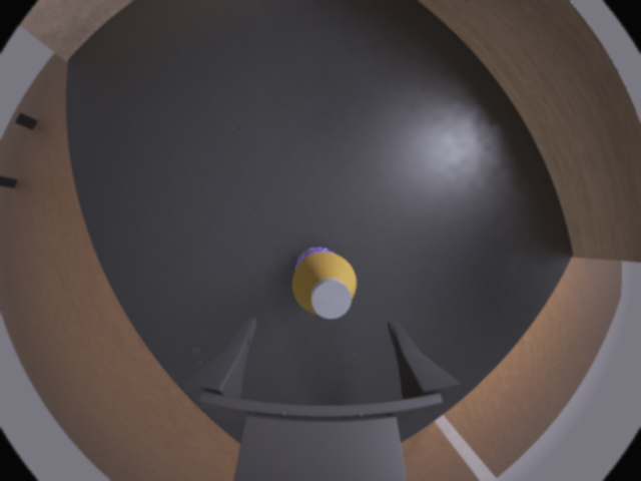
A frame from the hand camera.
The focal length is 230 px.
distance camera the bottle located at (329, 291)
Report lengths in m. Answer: I'd estimate 0.169 metres.
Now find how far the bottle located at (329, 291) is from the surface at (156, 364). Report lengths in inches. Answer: I get 59.0 inches.
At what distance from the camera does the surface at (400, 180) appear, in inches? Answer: The surface at (400, 180) sits about 14.5 inches away.
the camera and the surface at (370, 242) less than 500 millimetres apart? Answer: yes
